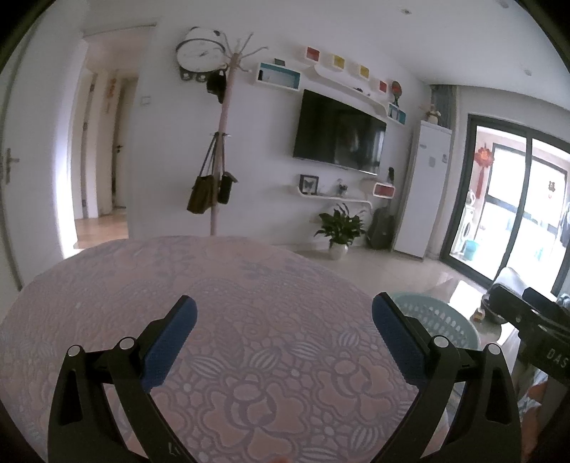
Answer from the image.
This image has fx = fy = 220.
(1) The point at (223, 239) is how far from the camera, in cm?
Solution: Maybe 41.9 centimetres.
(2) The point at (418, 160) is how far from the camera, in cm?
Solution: Maybe 204.3 centimetres.
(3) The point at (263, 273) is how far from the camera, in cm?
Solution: Maybe 33.0 centimetres.
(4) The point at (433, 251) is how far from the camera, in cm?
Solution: Maybe 243.8 centimetres.
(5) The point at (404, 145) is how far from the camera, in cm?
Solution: Maybe 221.4 centimetres.
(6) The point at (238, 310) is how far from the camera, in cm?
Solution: Maybe 24.7 centimetres.
